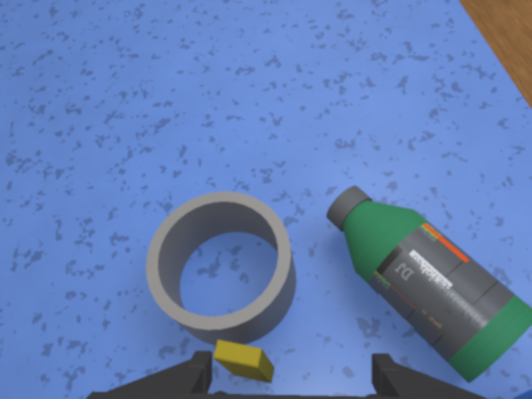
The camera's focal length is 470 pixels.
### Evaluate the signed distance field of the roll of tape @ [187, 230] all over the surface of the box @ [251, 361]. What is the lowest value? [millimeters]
9 millimetres

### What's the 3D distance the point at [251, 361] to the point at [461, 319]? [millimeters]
113 millimetres

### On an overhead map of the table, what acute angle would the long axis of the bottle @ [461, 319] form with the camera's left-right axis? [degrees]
51 deg

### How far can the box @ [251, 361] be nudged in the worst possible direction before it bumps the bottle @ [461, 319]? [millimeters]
76 millimetres

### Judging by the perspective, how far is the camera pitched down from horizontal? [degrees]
60 deg

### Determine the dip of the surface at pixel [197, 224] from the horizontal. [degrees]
90 deg

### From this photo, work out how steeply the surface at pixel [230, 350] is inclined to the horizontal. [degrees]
0 deg

